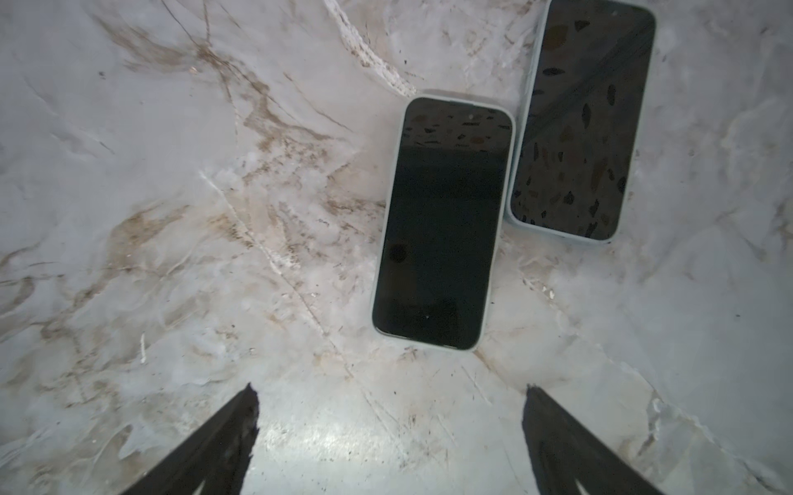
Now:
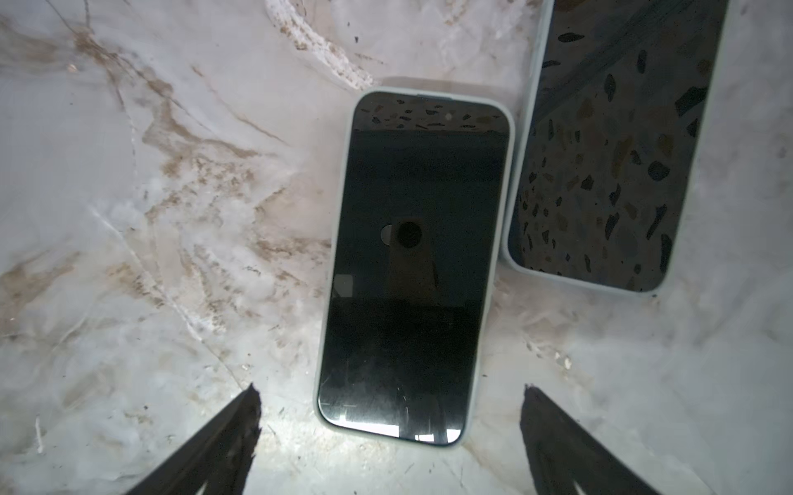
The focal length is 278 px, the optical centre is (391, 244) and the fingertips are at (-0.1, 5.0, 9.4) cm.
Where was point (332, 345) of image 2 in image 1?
[383, 277]
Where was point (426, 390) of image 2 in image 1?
[451, 310]
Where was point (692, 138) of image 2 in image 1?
[631, 140]
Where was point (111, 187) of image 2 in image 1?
[216, 157]
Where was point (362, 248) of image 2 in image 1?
[408, 207]
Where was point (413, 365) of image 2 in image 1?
[442, 293]
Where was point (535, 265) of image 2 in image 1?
[528, 220]
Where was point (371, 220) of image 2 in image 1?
[415, 188]
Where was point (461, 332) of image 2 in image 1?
[477, 268]
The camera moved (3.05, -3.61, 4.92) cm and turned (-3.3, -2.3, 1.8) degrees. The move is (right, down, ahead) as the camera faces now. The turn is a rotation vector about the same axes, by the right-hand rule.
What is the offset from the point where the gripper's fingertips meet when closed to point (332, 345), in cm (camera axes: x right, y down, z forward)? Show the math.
Same point in image 1: (383, 277)
Lens distortion: small
With the camera's turn undone = (383, 277) rotated by (3.3, 2.3, -1.8) degrees = (395, 261)
Disparity in y = 261 − 345 = -84 px
Pixels from centre = 261 − 244 = 17 px
Depth = (focal length × move down − pixels from centre × move ahead) / disparity = (278 × (-3.61) − 17 × 4.92) / (-84) = (-1003.58 − 83.64) / (-84) = -1087.22 / (-84) = 12.9 cm
Right of the camera ≈ -2.7 cm
Down from the camera ≈ 4.4 cm
Offset = (right, down, depth) − fingertips = (-2.7, 4.4, 12.9) − (-0.1, 5.0, 9.4) = (-2.6, -0.6, 3.5) cm
Would the fingertips close on that exact spot? no
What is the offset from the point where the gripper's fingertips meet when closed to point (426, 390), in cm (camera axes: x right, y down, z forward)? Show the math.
Same point in image 1: (451, 310)
Lens distortion: small
With the camera's turn undone = (451, 310) rotated by (3.3, 2.3, -1.8) degrees = (464, 292)
Disparity in y = 292 − 390 = -98 px
Pixels from centre = 292 − 244 = 48 px
Depth = (focal length × move down − pixels from centre × move ahead) / disparity = (278 × (-3.61) − 48 × 4.92) / (-98) = (-1003.58 − 236.16) / (-98) = -1239.74 / (-98) = 12.7 cm
Right of the camera ≈ 1.6 cm
Down from the camera ≈ 6.2 cm
Offset = (right, down, depth) − fingertips = (1.6, 6.2, 12.7) − (-0.1, 5.0, 9.4) = (1.7, 1.2, 3.3) cm
Would the fingertips close on that exact spot? no
